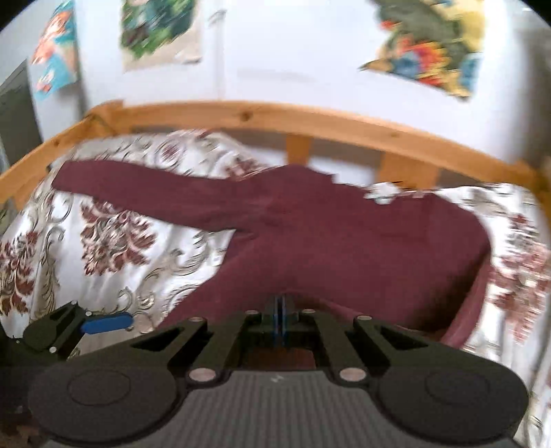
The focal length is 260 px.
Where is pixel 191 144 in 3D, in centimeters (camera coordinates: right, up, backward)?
(-17.5, 19.0, -46.6)

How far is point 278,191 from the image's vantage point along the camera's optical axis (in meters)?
0.455

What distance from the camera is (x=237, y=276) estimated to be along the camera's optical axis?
1.179 feet

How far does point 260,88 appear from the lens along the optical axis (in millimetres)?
464

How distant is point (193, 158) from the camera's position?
18.24 inches

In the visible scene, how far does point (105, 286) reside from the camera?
0.344 meters

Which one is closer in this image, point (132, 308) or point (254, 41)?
point (132, 308)

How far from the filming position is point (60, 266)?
1.006ft

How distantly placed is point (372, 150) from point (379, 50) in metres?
0.202

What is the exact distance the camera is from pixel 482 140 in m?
0.379

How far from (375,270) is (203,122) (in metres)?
0.432

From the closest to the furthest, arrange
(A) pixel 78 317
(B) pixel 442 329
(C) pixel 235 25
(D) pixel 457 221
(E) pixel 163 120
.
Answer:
(A) pixel 78 317
(B) pixel 442 329
(D) pixel 457 221
(C) pixel 235 25
(E) pixel 163 120

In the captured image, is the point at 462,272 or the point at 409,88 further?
the point at 409,88

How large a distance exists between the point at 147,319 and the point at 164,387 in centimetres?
33.7

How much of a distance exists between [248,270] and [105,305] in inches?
9.52

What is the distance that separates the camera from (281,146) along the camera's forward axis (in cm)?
49.4

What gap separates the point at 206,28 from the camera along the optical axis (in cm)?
38.5

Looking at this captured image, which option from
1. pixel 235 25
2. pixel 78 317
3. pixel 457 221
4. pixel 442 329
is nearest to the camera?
pixel 78 317

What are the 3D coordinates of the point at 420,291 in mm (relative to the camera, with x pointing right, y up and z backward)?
(193, -71, -307)

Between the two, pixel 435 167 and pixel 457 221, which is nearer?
pixel 457 221

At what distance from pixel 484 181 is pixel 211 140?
0.556m

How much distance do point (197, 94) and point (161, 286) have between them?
0.426m

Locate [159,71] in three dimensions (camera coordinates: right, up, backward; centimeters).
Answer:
(-28.7, 40.5, -46.7)
